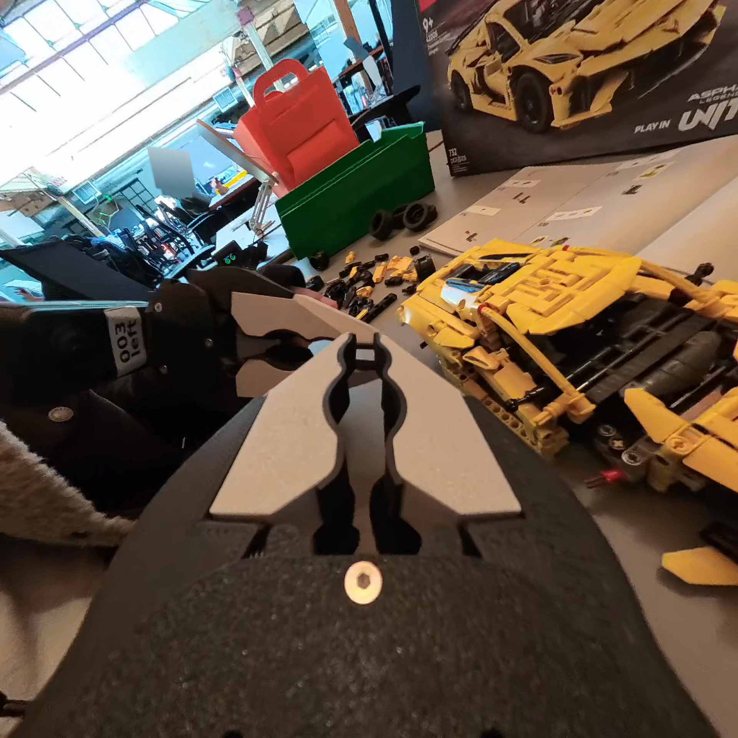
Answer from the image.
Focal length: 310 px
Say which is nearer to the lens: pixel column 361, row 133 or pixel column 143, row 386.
Pixel column 143, row 386.
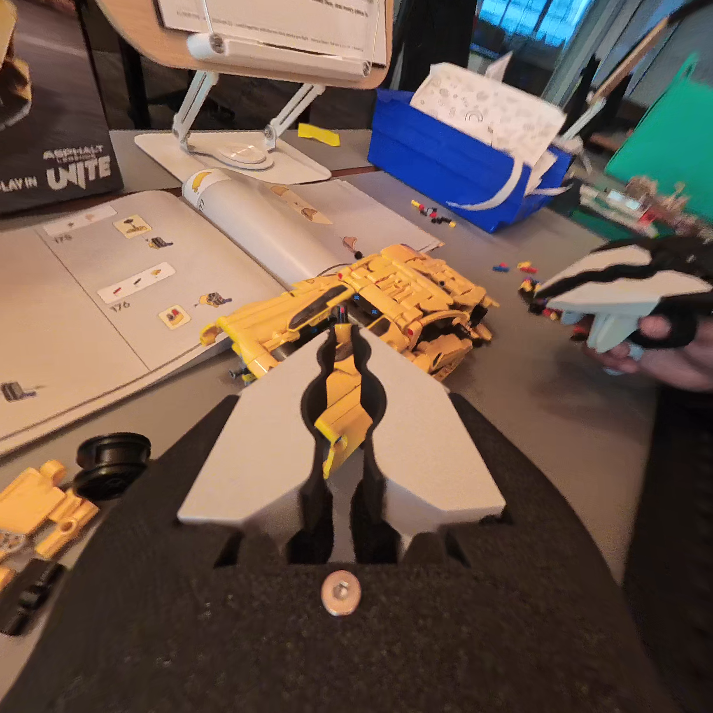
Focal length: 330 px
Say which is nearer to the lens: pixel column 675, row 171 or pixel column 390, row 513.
Pixel column 390, row 513.
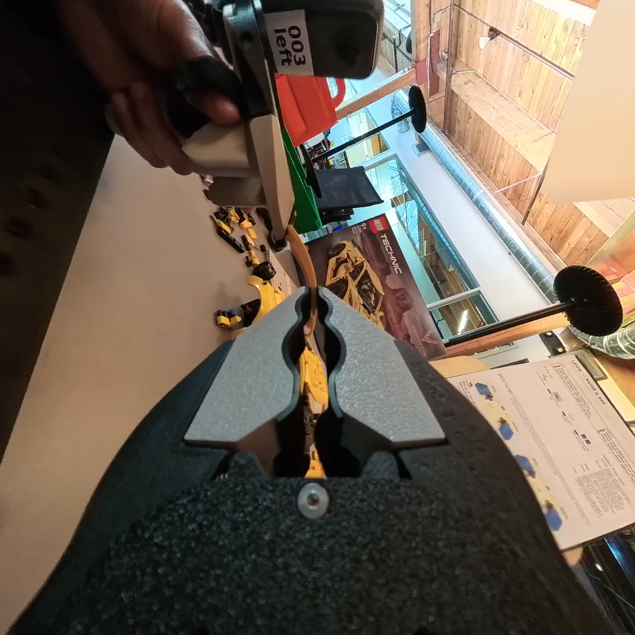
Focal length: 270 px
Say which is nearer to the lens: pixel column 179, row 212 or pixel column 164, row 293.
Pixel column 164, row 293.
